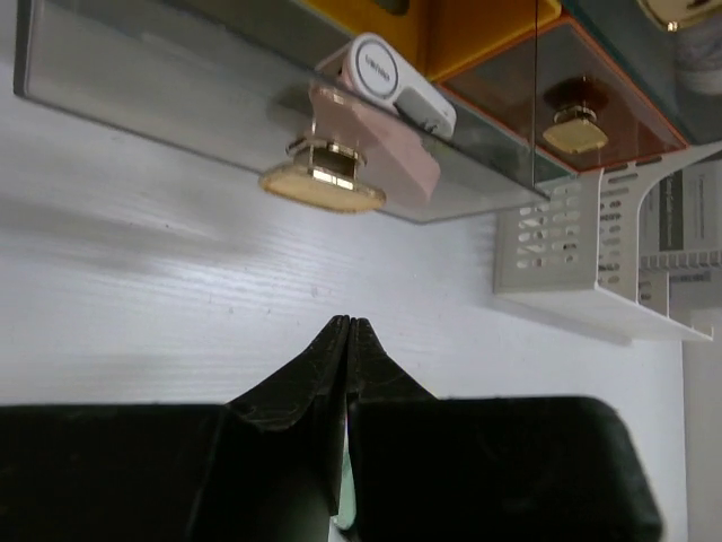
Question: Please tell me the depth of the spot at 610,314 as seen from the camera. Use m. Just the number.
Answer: 0.425

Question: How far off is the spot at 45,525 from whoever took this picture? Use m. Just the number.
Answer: 0.029

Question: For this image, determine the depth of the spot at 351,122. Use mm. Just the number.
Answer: 120

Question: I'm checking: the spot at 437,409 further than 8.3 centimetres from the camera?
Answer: No

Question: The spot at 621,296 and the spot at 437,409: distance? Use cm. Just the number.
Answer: 41.7

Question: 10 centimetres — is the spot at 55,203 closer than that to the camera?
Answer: No

